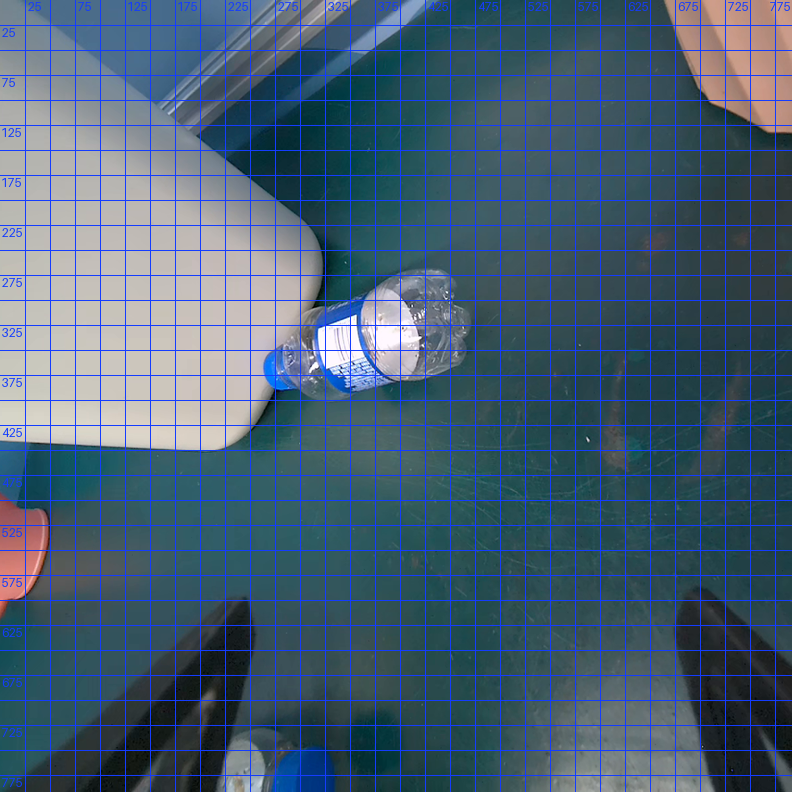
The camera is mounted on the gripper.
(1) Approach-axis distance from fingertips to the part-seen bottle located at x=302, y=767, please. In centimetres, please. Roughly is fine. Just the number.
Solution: 6
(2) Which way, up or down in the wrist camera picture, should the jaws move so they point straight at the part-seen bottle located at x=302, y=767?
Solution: down
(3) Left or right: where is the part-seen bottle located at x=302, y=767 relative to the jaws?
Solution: left
